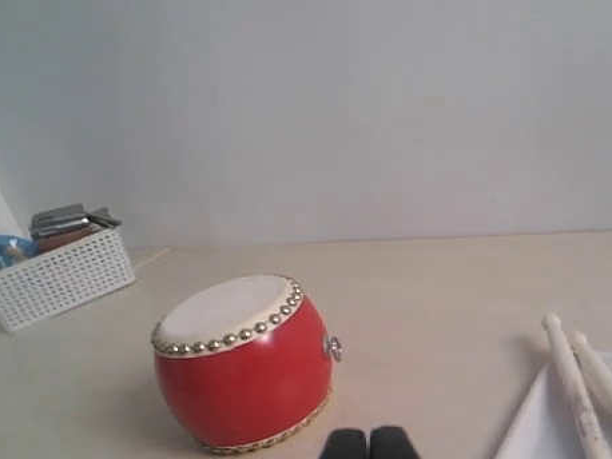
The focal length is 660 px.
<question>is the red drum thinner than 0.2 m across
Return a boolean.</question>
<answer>True</answer>
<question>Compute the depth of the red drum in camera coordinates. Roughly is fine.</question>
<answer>0.48 m or so.</answer>
